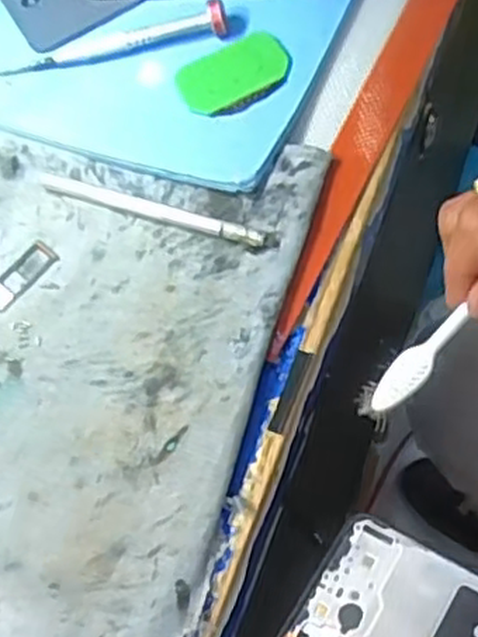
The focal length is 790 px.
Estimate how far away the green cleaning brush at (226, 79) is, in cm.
39.4
